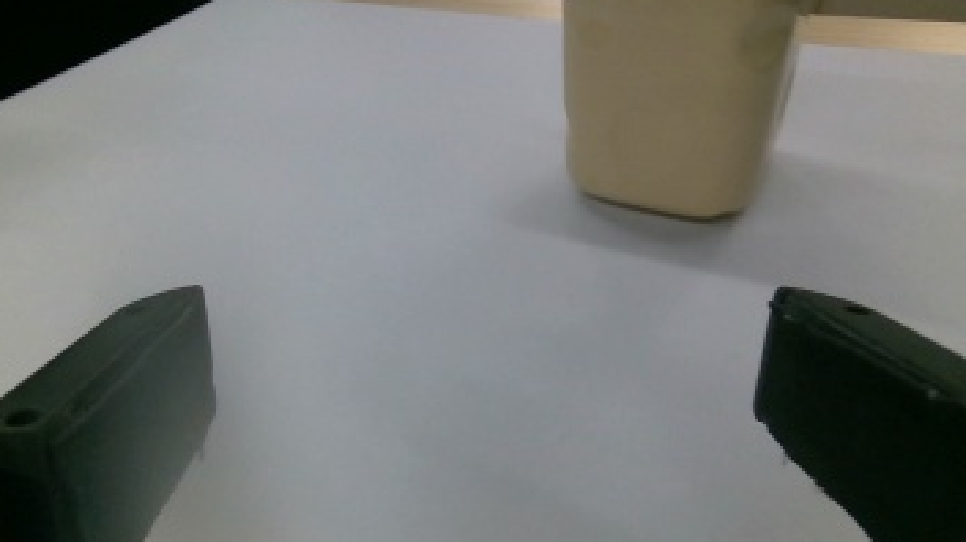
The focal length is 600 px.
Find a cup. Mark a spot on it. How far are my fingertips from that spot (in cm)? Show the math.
Where the fingertips would meet: at (477, 303), depth: about 11.2 cm
Cup: at (680, 17), depth: about 20.5 cm
Ahead = object depth - fingertip depth = 20.5 - 11.2 = 9.3 cm
Right of the fingertips: about 7.8 cm
Down from the fingertips: about -9.4 cm
Straight-line distance = sqrt(ahead^2 + right^2 + down^2) = sqrt(9.3^2 + 7.8^2 + (-9.4)^2) = 15.4 cm
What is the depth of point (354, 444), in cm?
20.6
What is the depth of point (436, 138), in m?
0.355
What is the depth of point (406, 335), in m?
0.241
